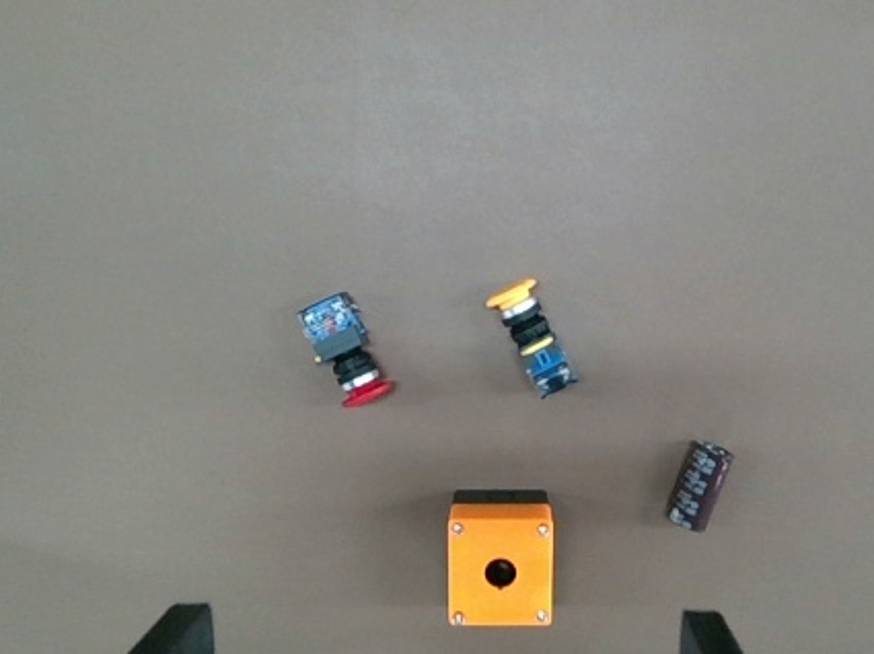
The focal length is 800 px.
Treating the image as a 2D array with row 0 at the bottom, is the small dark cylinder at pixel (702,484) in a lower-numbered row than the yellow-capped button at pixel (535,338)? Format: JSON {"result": "yes"}
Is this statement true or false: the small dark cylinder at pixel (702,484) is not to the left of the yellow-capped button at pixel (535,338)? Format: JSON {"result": "true"}
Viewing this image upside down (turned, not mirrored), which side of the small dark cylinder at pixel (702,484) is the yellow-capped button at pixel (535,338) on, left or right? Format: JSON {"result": "right"}
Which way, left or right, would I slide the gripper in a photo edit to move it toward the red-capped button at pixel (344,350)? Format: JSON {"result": "left"}
